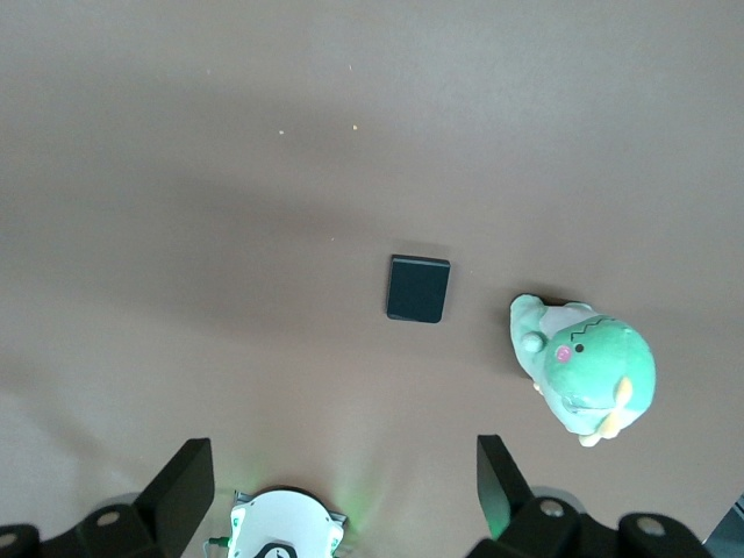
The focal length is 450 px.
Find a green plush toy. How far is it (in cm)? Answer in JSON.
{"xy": [589, 365], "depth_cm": 42.0}
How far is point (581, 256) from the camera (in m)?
0.55
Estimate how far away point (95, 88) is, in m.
0.50
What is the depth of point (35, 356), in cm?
64.3
